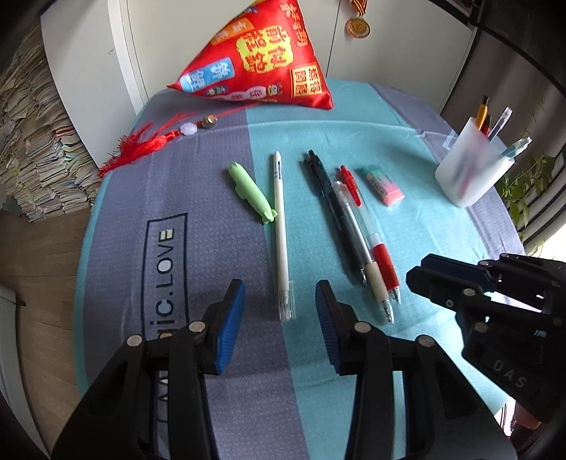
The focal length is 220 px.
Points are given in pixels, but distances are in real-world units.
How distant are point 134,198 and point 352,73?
648mm

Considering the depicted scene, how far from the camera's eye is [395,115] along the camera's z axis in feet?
0.951

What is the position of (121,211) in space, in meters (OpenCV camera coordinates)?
(-0.155, -0.018, 0.164)

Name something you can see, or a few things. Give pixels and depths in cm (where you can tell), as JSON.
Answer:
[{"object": "black pen", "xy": [333, 209], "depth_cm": 17.8}, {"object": "pale grip", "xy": [357, 241], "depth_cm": 16.4}, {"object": "pink-green eraser", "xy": [384, 186], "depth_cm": 19.0}, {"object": "red pen", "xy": [375, 241], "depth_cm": 16.6}, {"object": "plant", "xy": [531, 180]}, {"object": "white pen", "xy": [279, 219], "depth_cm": 17.0}]

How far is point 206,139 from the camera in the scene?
8.53 inches

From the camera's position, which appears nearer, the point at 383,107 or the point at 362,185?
the point at 362,185

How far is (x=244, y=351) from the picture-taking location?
12.3cm

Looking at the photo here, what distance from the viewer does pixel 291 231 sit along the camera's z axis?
170 millimetres

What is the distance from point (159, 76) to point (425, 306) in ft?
2.312

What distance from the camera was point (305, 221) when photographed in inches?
6.93

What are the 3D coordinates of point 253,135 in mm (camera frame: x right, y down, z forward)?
(-34, -106, 222)

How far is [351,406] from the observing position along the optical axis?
0.351ft

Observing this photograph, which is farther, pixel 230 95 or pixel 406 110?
pixel 406 110

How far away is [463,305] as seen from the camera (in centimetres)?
7.6

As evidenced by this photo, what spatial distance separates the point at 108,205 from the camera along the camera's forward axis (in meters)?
0.165

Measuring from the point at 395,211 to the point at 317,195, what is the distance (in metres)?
0.079

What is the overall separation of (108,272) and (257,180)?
15.8 centimetres

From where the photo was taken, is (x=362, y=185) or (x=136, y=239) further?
(x=362, y=185)
